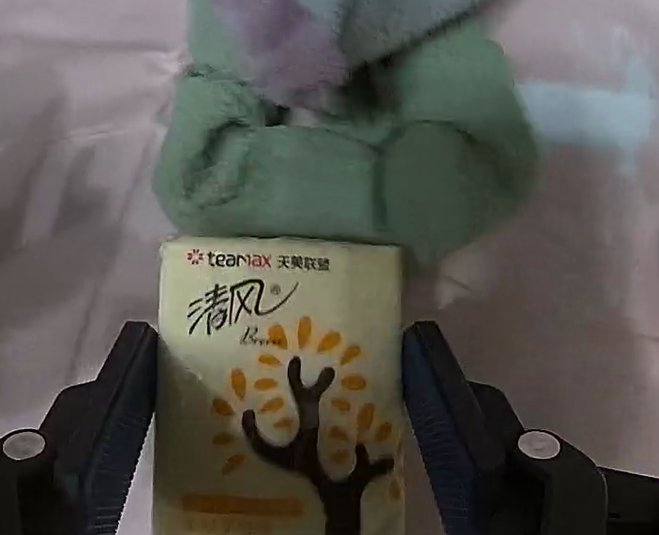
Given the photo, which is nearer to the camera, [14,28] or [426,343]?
[426,343]

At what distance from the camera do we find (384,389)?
110mm

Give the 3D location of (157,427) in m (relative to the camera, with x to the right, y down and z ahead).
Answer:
(-0.032, 0.032, 0.106)

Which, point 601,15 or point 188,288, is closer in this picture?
point 188,288

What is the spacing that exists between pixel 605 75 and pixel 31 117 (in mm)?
180

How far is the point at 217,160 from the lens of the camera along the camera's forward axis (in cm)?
14.0

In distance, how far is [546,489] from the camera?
7.2 cm

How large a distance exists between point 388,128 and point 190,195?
2.01 inches

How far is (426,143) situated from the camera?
0.14m

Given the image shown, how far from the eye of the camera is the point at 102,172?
0.15 metres

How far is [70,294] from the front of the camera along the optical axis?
0.457 ft

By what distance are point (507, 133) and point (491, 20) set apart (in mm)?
52

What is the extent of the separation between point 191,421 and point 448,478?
0.05 meters

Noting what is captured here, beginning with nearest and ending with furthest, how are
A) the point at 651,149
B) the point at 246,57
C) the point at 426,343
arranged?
the point at 426,343 → the point at 246,57 → the point at 651,149

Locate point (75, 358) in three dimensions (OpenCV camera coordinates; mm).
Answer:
(-63, 24, 135)

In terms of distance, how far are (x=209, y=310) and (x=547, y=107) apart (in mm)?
113

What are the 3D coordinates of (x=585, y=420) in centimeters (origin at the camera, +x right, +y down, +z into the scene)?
(6.3, 3.9, 13.1)

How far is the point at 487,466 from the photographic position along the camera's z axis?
0.252ft

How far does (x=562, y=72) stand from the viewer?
0.16 metres

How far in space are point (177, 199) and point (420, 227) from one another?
59 mm

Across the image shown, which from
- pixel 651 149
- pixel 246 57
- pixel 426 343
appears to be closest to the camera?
pixel 426 343

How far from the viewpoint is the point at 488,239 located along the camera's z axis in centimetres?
14.5

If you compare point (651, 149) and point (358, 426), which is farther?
point (651, 149)
